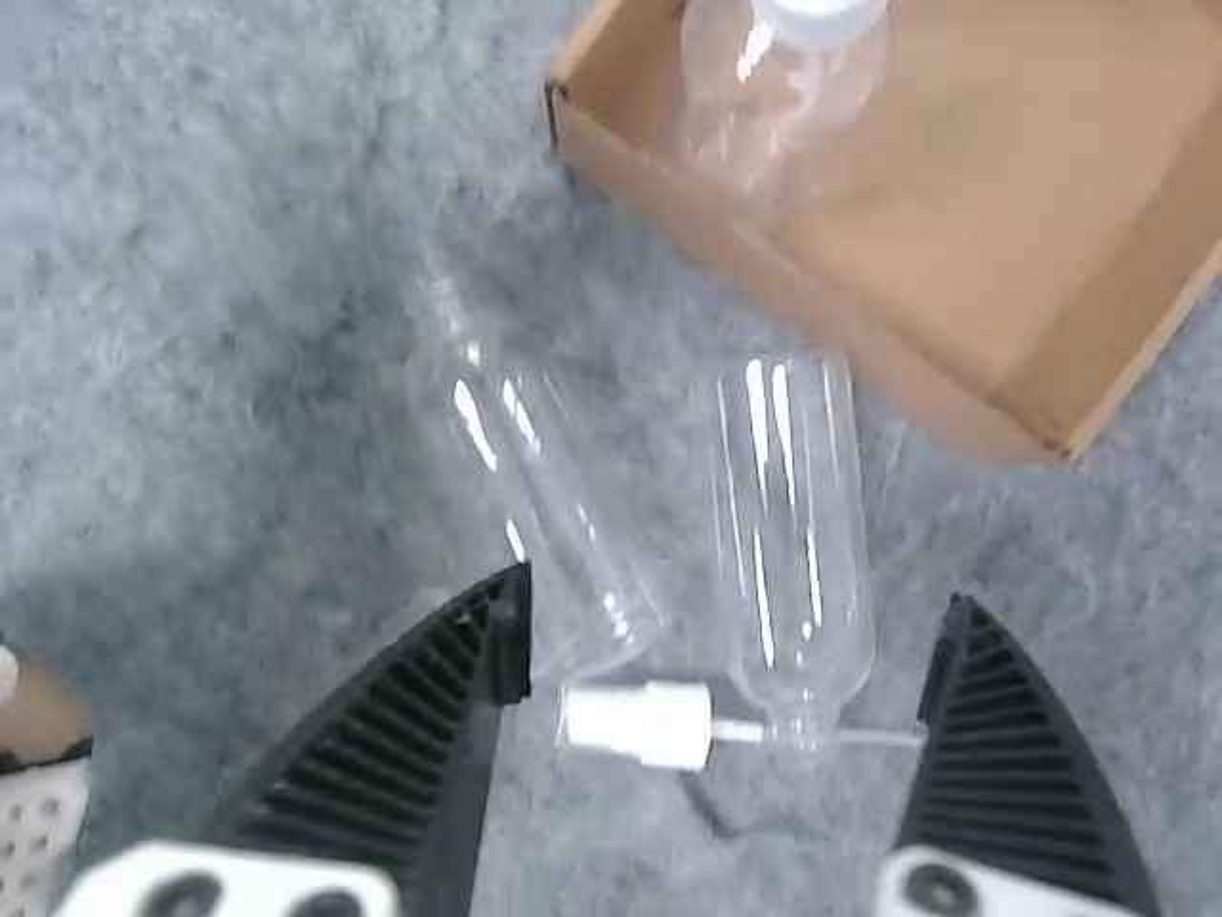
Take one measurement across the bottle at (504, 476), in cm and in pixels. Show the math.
Real size ≈ 12.2 cm
Endpoints: (421, 284), (591, 675)
Apparent size = √((591 − 421)² + (675 − 284)²) = 426 px
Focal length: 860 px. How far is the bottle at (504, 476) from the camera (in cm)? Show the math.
Depth = focal length × real size / apparent size = 860 × 12.2 / 426 = 24.6 cm
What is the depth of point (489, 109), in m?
0.25
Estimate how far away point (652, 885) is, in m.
0.25
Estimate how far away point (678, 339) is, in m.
0.25
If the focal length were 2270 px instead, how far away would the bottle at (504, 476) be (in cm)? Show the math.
Depth = focal length × real size / apparent size = 2270 × 12.2 / 426 = 65.0 cm
